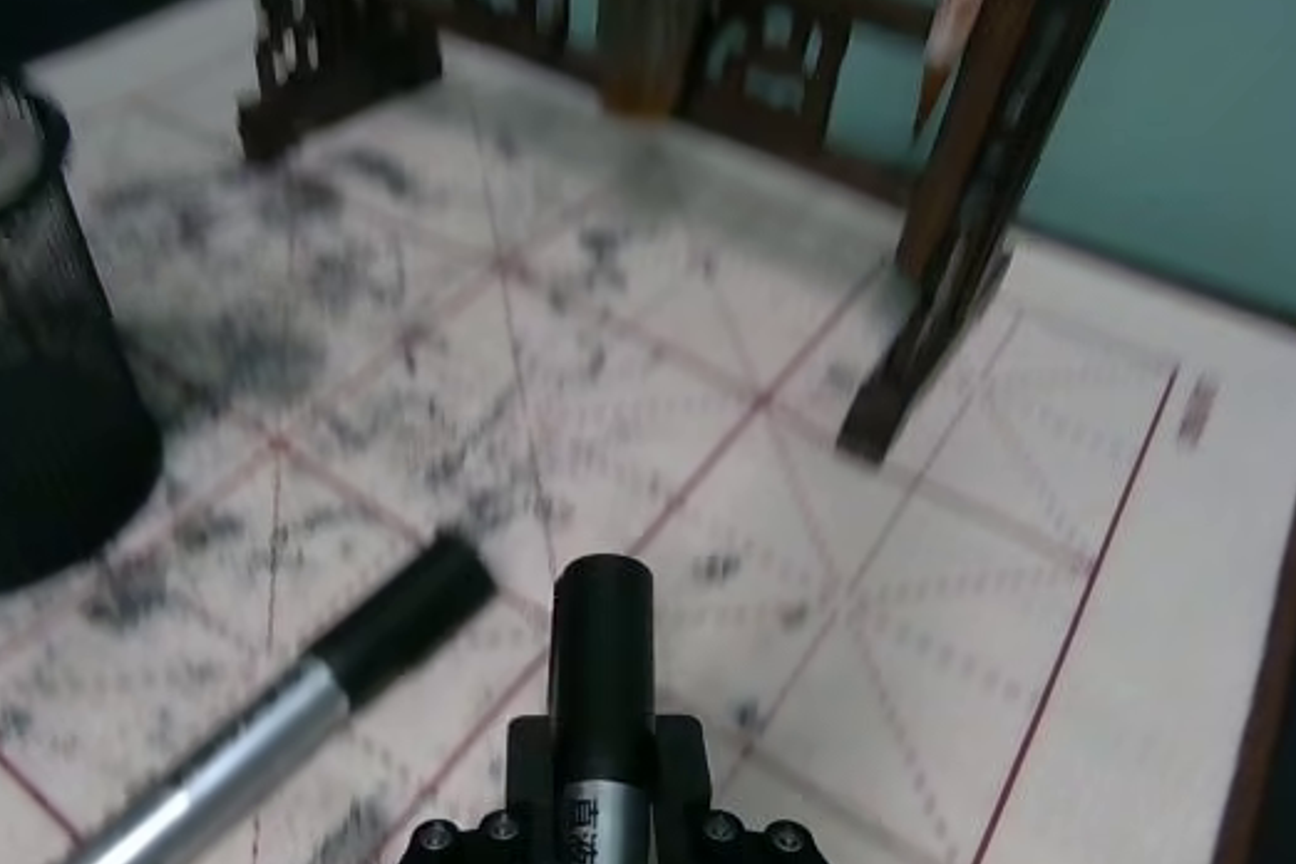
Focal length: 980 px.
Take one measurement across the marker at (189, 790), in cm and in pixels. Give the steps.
Physical span ~ 1.5 cm
Endpoints: (171, 770), (222, 828)
Apparent span = sqrt((222 - 171)**2 + (828 - 770)**2) = 77 px
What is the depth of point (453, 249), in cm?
34.1
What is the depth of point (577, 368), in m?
0.30
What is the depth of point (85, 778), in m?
0.21
